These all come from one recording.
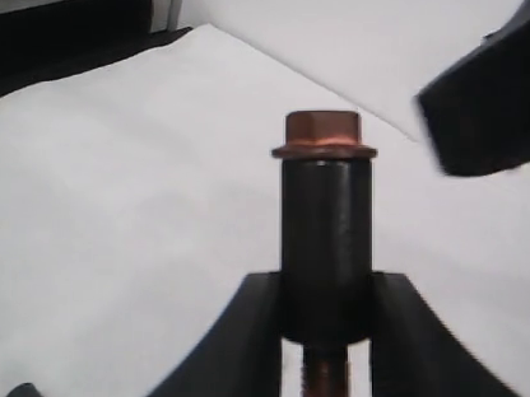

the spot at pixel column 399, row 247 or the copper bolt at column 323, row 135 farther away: the spot at pixel column 399, row 247
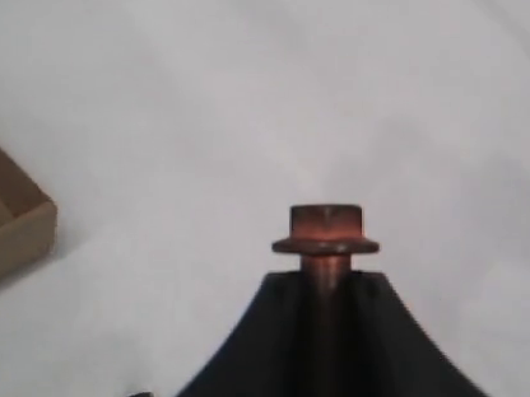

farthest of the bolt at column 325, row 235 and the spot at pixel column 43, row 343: the spot at pixel column 43, row 343
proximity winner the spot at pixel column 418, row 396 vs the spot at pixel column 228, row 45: the spot at pixel column 418, row 396
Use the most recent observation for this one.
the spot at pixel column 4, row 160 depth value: 34 centimetres
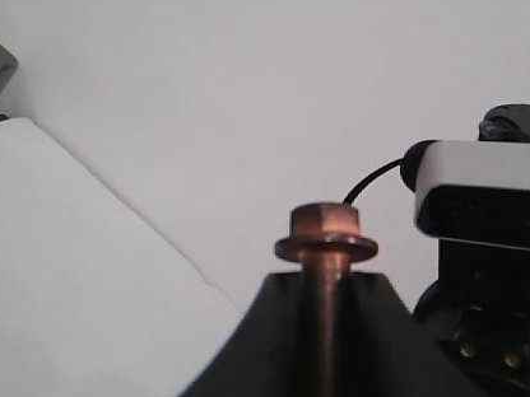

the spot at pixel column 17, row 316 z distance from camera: 54 centimetres
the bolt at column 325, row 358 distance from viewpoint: 10 centimetres
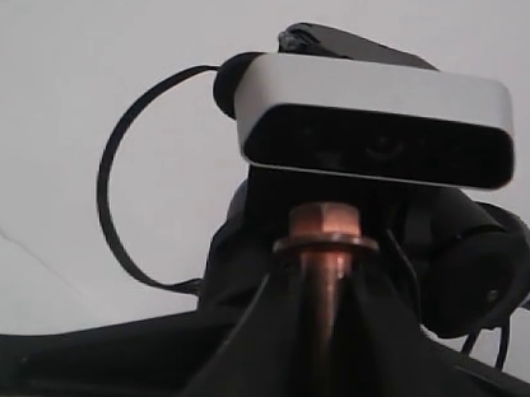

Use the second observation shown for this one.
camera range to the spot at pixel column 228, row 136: 42 centimetres
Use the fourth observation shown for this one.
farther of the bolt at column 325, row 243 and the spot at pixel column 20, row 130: the spot at pixel column 20, row 130
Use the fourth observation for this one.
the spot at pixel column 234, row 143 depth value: 65 centimetres
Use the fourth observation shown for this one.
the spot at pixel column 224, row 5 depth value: 62 centimetres
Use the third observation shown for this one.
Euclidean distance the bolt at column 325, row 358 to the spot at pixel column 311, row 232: 2 centimetres
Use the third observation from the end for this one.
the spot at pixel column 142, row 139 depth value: 40 centimetres
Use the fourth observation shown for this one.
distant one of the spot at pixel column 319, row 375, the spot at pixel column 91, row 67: the spot at pixel column 91, row 67
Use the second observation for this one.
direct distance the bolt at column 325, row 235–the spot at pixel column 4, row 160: 27 centimetres
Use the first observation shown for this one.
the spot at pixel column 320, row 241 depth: 11 centimetres
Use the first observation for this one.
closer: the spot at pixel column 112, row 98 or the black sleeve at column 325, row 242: the black sleeve at column 325, row 242
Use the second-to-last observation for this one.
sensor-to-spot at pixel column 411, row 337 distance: 9 centimetres
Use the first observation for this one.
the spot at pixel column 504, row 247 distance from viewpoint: 61 centimetres
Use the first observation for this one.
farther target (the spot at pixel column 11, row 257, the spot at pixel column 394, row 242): the spot at pixel column 394, row 242
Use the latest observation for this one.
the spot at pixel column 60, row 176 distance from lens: 67 centimetres
